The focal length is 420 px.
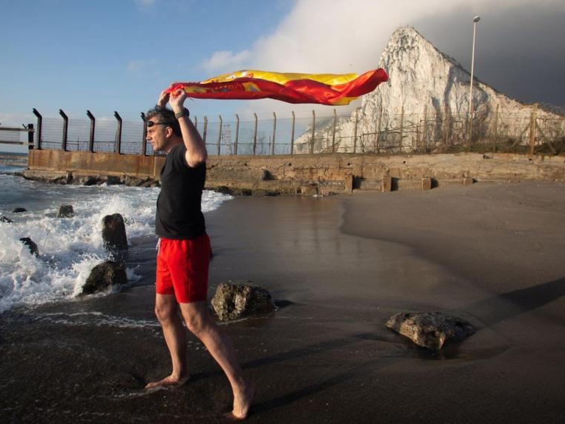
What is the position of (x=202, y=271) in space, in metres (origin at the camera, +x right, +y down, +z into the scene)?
(-0.48, 0.36, 2.49)

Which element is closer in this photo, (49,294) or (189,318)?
(189,318)

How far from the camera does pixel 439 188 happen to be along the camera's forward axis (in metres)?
16.8

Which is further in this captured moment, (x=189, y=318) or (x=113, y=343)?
(x=113, y=343)

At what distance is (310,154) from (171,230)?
2113 centimetres

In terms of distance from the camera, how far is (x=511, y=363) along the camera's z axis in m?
2.97

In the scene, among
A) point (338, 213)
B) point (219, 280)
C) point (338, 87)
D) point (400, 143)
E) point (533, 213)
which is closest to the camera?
point (338, 87)

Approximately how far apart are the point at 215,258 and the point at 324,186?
1437 centimetres

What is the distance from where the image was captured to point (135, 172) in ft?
76.2

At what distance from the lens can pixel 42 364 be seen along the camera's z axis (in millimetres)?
2856

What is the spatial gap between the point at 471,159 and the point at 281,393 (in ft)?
57.5

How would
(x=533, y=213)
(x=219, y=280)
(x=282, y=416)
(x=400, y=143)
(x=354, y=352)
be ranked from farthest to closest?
(x=400, y=143) → (x=533, y=213) → (x=219, y=280) → (x=354, y=352) → (x=282, y=416)

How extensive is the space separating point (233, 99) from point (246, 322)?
2158mm

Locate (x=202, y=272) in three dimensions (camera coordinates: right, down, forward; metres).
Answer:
(-0.48, 0.36, 2.49)

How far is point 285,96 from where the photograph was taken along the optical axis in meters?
4.22

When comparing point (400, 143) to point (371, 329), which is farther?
point (400, 143)

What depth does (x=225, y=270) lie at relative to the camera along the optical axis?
220 inches

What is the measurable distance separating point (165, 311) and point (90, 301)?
2.00 m

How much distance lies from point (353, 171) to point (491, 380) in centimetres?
1842

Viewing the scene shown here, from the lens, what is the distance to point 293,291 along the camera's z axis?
15.3 feet

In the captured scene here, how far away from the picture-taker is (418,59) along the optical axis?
1985 inches

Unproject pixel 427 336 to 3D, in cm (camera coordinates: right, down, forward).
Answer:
(114, 98, 330)

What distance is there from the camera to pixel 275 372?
9.30 feet
